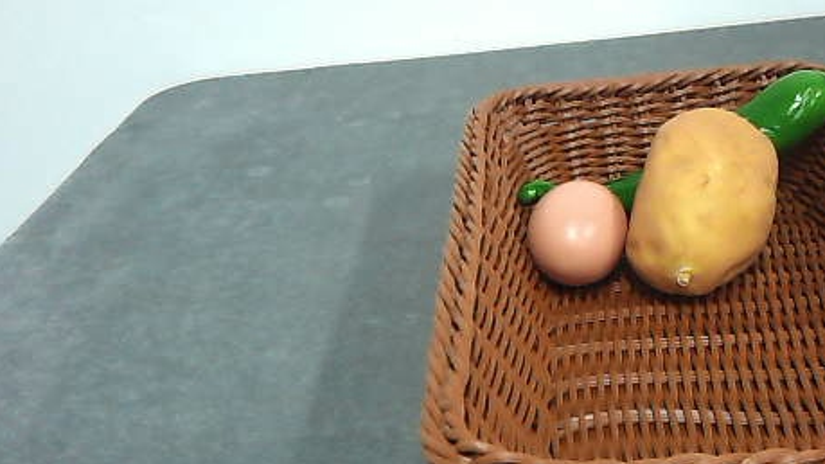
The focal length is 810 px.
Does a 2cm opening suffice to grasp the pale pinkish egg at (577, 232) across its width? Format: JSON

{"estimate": false}

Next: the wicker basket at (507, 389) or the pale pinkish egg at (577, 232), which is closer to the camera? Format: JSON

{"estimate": "wicker basket"}

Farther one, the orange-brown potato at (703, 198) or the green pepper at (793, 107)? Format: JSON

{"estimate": "green pepper"}

